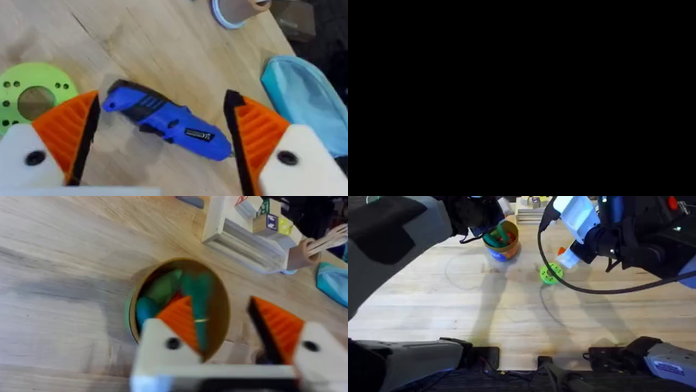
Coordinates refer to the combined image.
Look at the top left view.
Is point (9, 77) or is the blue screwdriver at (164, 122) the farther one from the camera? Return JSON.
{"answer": "blue screwdriver at (164, 122)"}
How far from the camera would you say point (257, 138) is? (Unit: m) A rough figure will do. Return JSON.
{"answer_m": 0.14}
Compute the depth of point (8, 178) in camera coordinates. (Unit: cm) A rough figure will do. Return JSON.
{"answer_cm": 10}
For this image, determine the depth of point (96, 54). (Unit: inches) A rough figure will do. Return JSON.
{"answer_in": 13}
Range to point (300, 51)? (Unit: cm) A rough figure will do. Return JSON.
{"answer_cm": 211}
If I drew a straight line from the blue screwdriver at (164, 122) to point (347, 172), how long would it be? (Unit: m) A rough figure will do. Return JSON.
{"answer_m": 0.42}
